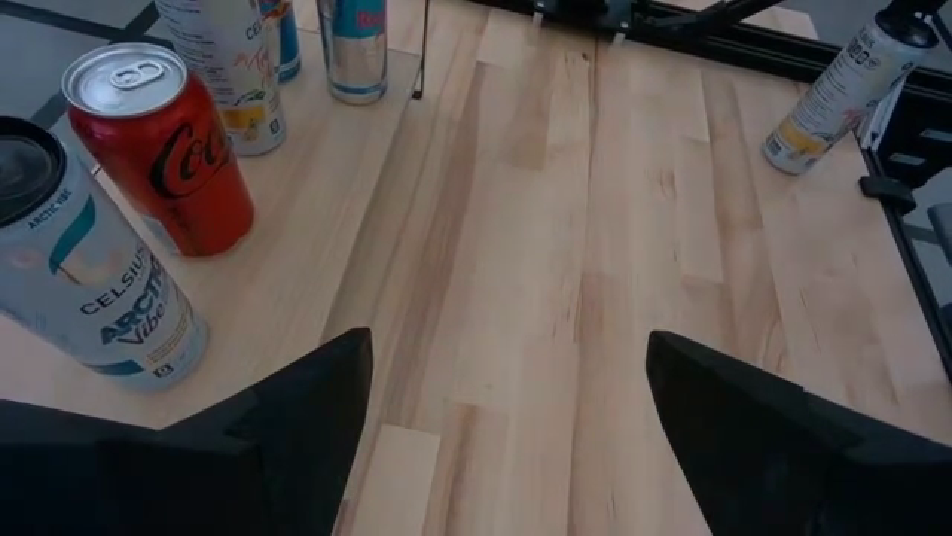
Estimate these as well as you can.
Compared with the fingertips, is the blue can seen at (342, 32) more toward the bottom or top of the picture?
top
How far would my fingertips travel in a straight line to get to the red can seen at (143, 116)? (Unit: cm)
23.1
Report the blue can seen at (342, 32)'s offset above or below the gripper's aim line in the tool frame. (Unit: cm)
10.4 up
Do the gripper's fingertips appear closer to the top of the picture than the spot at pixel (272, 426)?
yes
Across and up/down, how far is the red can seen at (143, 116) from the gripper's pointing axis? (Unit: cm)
17.3 left, then 4.8 up
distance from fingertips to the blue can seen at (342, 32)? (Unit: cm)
34.9
